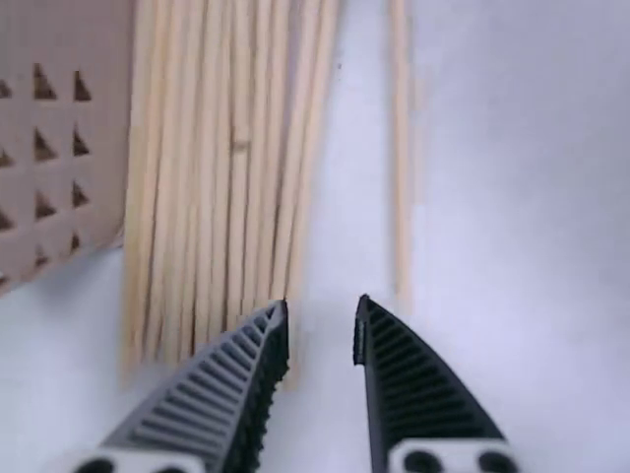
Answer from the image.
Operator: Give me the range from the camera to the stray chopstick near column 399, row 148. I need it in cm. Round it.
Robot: 16 centimeters
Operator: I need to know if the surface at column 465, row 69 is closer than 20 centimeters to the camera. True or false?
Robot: true
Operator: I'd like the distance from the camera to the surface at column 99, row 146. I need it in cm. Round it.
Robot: 15 centimeters
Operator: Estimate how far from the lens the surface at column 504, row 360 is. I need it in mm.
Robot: 172 millimeters
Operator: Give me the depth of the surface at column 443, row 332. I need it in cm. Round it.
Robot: 17 centimeters
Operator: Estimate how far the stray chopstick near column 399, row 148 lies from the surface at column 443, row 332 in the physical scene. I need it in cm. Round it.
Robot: 7 centimeters
